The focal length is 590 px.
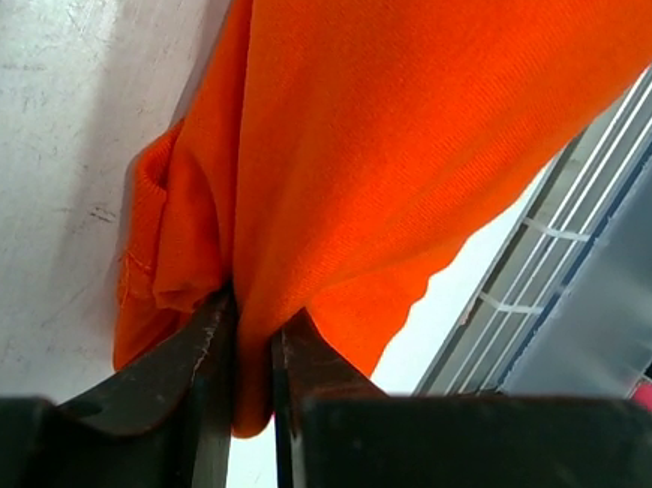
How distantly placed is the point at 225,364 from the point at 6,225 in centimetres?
5.4

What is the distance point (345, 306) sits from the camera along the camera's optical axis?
6.76 inches

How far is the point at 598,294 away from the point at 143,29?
0.42 m

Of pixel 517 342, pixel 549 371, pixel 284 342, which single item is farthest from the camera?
pixel 549 371

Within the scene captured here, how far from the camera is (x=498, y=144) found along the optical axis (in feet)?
0.44

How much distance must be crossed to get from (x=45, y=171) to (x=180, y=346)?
48 mm

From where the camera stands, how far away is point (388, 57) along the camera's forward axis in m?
0.11

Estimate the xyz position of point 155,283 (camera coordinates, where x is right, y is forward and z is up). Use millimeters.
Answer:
(-41, 139, -10)

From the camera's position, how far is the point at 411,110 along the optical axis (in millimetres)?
115

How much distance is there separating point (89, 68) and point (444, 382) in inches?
11.17

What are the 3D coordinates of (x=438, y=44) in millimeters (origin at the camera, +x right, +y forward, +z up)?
(21, 113, 38)

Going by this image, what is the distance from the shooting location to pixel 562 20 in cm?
12.0

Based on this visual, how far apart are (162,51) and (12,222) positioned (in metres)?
0.05

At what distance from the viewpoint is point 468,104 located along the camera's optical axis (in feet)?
0.39

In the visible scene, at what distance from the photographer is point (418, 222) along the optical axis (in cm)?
14.1

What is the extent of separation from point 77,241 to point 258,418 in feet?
0.19

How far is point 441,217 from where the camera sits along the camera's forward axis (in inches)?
5.69

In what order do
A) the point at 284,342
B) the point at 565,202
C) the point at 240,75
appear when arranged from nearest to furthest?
the point at 284,342, the point at 240,75, the point at 565,202

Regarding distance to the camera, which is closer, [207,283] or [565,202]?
[207,283]

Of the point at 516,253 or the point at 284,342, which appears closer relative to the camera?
the point at 284,342

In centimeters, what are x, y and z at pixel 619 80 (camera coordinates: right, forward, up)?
(6.8, 14.2, 3.8)

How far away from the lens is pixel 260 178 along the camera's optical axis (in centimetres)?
12.7
